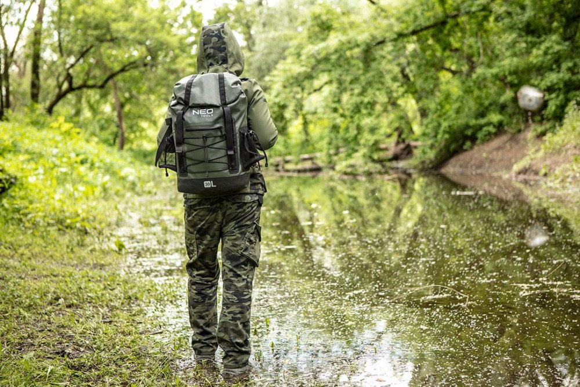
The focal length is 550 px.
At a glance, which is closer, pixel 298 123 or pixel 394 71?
pixel 394 71

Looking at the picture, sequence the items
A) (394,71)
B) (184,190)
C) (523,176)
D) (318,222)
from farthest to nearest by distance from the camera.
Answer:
1. (394,71)
2. (523,176)
3. (318,222)
4. (184,190)

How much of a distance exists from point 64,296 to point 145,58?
1806 cm

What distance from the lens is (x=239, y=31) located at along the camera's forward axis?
31250 millimetres

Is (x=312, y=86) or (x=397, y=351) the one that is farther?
(x=312, y=86)

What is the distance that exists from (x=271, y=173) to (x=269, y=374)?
23471mm

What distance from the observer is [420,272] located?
5.75m

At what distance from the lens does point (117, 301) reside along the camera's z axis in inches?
185

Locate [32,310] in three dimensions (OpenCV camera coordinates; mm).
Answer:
(-1919, 872, 4117)

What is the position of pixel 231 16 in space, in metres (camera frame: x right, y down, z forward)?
(-3.40, -10.21, 31.94)

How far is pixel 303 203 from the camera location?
497 inches

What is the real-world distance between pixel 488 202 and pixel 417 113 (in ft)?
60.0

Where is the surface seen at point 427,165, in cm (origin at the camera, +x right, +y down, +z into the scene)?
(543, -110, 2181)

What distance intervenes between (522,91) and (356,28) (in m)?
5.82

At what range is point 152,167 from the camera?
77.5 feet

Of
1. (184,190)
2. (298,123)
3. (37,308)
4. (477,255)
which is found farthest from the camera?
(298,123)

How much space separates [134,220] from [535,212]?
6.71 metres

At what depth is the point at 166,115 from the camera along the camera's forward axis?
12.0 feet

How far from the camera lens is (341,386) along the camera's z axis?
125 inches

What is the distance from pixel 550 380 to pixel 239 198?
211 cm

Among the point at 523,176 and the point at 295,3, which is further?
the point at 295,3

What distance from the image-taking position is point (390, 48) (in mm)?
18922

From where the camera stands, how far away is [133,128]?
34531 millimetres
